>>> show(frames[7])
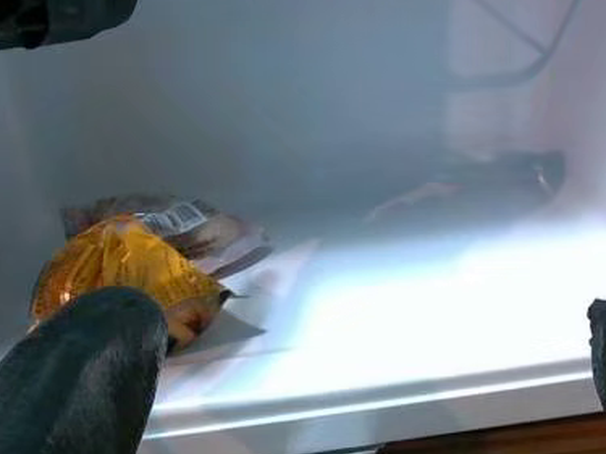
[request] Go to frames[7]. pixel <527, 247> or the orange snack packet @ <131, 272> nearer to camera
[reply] The orange snack packet @ <131, 272>
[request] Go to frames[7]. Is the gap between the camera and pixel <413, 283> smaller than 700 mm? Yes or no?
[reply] Yes
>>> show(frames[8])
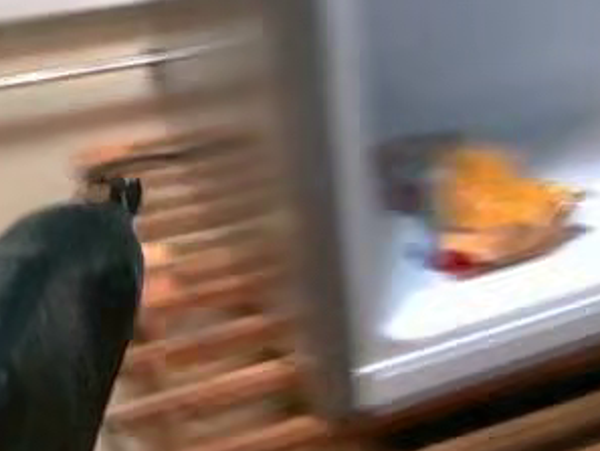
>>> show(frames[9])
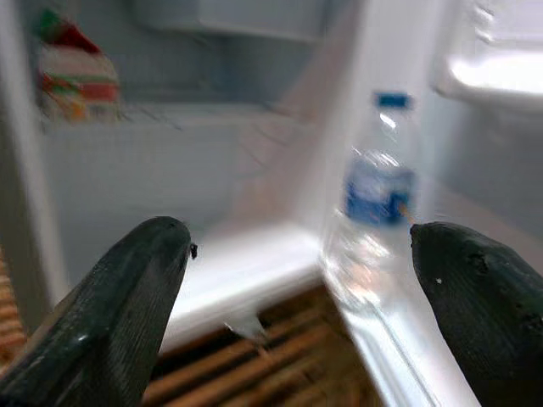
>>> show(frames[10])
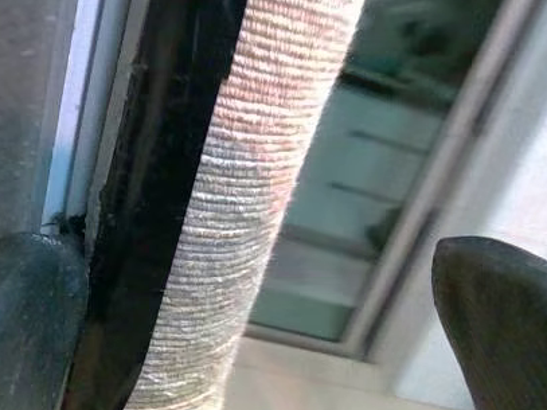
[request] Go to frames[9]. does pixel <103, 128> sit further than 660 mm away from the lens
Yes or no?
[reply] No
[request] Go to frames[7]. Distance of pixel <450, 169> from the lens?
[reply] 417 mm
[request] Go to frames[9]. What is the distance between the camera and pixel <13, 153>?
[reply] 235 mm
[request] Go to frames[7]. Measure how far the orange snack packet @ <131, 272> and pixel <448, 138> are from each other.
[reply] 225 mm
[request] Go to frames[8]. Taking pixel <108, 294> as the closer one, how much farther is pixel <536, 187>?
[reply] 351 mm
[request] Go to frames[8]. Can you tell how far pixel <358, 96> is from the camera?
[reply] 316 mm
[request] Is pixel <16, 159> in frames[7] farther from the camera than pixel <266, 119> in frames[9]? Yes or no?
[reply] No
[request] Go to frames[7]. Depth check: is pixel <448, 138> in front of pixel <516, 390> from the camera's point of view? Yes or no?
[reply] No
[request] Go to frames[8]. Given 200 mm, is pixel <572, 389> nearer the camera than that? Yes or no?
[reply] No
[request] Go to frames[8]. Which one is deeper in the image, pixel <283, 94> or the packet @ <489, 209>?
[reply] The packet @ <489, 209>
